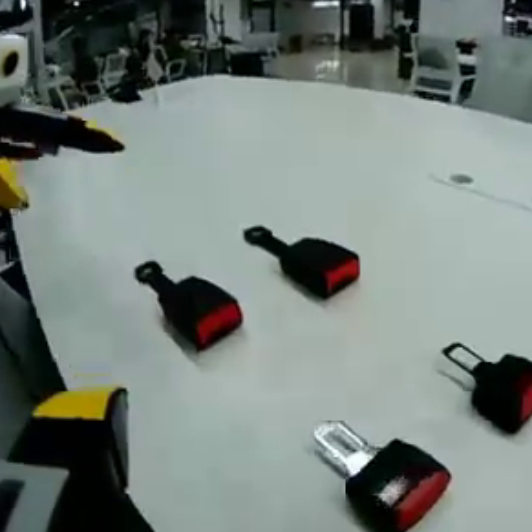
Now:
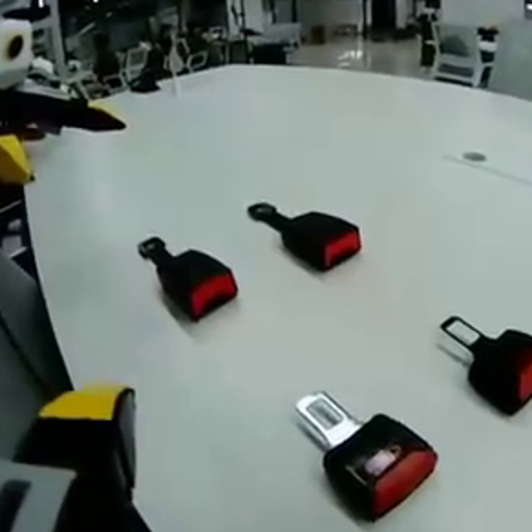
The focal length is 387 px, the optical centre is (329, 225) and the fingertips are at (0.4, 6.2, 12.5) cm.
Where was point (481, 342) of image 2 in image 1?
[482, 367]
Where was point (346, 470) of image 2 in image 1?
[369, 495]
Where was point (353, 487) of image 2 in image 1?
[375, 509]
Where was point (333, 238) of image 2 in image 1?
[333, 266]
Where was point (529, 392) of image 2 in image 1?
[528, 412]
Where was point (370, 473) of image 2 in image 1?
[391, 496]
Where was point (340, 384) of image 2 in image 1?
[352, 412]
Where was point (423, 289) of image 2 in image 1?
[422, 314]
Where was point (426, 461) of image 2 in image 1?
[441, 481]
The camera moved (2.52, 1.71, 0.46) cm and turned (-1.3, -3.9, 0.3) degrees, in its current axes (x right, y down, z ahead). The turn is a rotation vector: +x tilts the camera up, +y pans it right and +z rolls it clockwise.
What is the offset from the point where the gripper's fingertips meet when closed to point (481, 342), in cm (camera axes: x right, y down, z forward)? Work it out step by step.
Match in image 1: (482, 367)
Lens distortion: too large to triangulate
Depth by eye ~ 24.7 cm
Right of the camera ~ 10.6 cm
Down from the camera ~ 8.2 cm
Offset = (right, down, depth) - fingertips = (10.6, 8.2, 24.7) - (0.4, 6.2, 12.5) = (10.2, 2.0, 12.2) cm
Would the fingertips close on that exact spot? no
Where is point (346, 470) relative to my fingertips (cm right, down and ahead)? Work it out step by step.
Match in image 1: (369, 495)
Lens distortion: too large to triangulate
Depth by eye ~ 16.8 cm
Right of the camera ~ 0.8 cm
Down from the camera ~ 12.5 cm
Offset = (right, down, depth) - fingertips = (0.8, 12.5, 16.8) - (0.4, 6.2, 12.5) = (0.4, 6.3, 4.3) cm
Would the fingertips close on that exact spot? no
